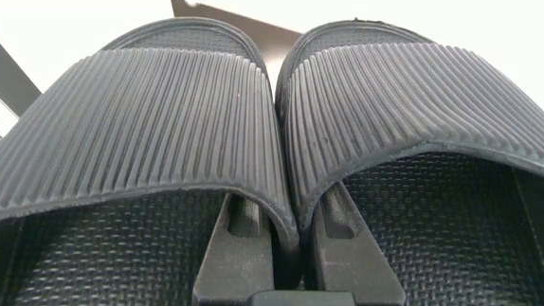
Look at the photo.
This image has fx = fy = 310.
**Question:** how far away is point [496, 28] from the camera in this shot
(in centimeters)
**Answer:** Somewhere near 43.3cm.

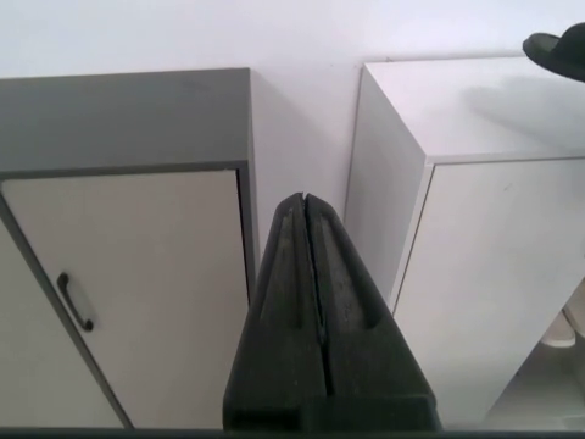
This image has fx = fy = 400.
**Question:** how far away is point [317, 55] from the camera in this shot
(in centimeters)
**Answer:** Somewhere near 65.0cm.

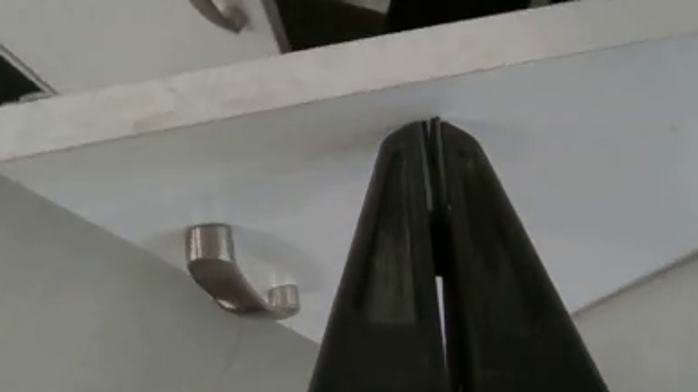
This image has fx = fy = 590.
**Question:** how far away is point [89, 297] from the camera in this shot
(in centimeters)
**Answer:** Somewhere near 102.4cm.

